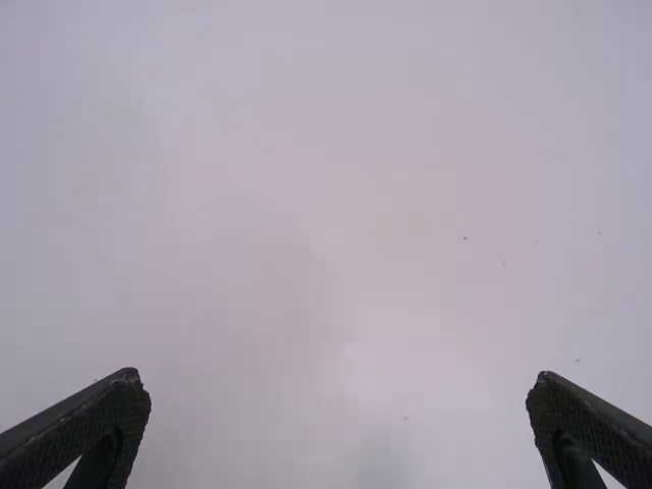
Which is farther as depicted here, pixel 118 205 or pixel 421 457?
pixel 118 205

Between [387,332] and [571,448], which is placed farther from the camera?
[387,332]

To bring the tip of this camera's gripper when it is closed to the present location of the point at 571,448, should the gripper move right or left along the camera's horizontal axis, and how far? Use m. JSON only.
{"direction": "right", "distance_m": 0.048}

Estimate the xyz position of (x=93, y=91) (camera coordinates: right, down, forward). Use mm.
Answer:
(-135, -88, 220)

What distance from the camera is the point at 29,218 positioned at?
18.0 centimetres

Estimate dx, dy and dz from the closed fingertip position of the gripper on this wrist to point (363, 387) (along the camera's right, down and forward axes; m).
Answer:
(0.011, 0.023, 0.069)

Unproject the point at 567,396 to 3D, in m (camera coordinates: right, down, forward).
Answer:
(0.047, 0.030, 0.080)

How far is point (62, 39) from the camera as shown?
0.776ft

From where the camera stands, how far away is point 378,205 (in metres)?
0.209

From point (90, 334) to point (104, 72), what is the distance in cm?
15.6

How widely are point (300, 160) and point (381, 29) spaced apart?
0.452ft

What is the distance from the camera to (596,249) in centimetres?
21.4

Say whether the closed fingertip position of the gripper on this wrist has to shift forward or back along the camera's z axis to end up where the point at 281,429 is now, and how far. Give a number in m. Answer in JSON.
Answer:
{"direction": "forward", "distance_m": 0.058}

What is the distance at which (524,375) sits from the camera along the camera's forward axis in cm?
17.6

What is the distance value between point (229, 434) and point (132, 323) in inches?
2.39

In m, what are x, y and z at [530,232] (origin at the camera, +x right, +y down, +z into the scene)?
(0.105, -0.008, 0.213)

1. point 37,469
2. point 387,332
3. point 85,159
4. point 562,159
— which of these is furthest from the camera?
point 562,159

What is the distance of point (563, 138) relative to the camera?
0.829ft

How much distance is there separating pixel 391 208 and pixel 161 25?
192mm

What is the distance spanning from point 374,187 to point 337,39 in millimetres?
126

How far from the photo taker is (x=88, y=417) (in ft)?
0.241

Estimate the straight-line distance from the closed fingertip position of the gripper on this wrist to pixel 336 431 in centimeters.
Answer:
7.1

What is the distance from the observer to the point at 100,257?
0.176 meters

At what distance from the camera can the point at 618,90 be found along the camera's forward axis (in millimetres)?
285

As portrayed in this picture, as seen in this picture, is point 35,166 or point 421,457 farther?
point 35,166

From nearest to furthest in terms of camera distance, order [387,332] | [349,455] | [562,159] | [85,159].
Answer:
[349,455], [387,332], [85,159], [562,159]

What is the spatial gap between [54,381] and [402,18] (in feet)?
1.000
